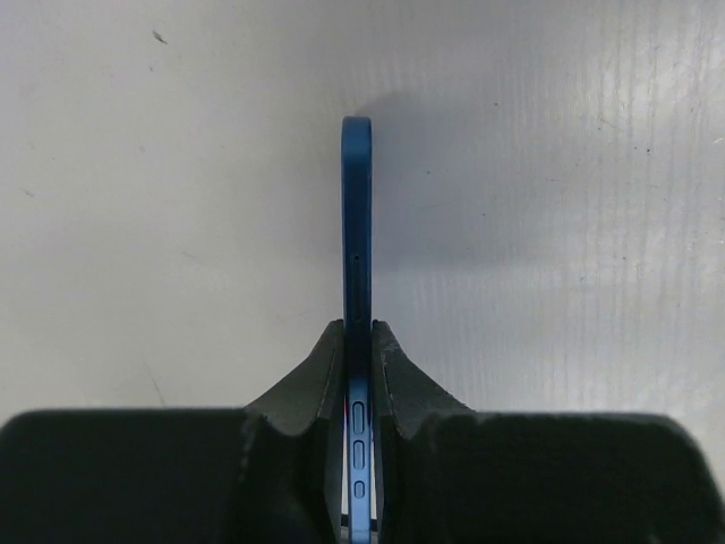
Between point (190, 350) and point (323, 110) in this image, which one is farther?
point (190, 350)

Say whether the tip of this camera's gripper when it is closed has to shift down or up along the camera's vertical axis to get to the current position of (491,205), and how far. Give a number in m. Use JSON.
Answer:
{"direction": "up", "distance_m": 0.044}

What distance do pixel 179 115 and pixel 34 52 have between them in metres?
0.080

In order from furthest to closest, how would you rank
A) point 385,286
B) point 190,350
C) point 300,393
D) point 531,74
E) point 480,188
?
point 190,350, point 385,286, point 480,188, point 531,74, point 300,393

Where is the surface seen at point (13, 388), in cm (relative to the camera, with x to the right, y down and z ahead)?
(-27.8, 8.6, 34.7)

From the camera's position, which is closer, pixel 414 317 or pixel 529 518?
pixel 529 518

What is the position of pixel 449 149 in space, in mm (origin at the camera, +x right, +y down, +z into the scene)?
(30, -47, 161)

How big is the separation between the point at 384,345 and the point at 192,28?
0.148m

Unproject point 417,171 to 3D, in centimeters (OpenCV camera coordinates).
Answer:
(2.0, -4.1, 16.9)

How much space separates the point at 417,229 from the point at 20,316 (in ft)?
0.941

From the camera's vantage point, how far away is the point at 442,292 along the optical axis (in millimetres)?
187

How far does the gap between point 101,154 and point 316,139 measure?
117 millimetres

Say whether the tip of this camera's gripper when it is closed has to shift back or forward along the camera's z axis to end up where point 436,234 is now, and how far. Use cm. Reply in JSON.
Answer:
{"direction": "forward", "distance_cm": 2.7}

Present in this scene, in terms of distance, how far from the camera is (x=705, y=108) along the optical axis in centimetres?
13.2

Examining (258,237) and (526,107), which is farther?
(258,237)

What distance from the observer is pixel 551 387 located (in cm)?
19.0

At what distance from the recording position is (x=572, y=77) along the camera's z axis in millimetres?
139

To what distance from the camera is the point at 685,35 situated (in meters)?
0.126

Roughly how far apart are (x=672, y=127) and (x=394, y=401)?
0.126 m

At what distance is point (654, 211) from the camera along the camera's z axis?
14.8cm

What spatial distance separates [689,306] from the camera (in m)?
0.157

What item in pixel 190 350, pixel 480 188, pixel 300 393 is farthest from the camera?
pixel 190 350

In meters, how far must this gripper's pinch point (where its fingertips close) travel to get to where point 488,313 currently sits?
0.063

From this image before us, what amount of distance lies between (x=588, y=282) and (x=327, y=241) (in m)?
0.105

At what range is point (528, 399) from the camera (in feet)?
0.642

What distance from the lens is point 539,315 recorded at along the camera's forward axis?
17.7cm

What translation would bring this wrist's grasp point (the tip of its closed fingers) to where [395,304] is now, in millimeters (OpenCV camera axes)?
(15, -6, 47)
